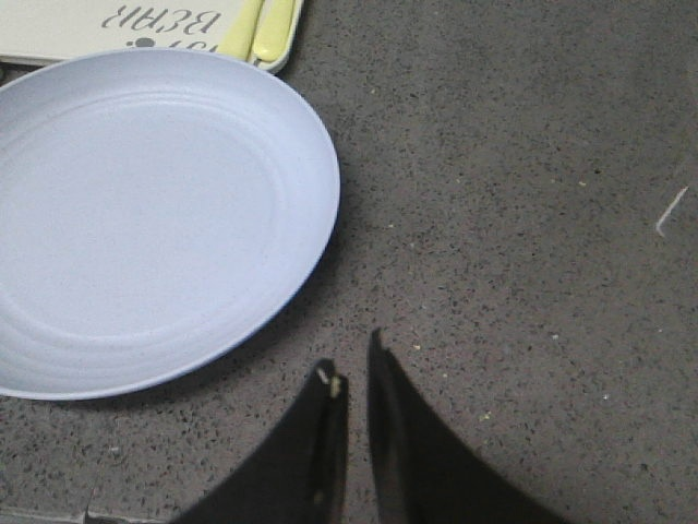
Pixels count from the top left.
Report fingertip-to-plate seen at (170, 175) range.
0.244 m
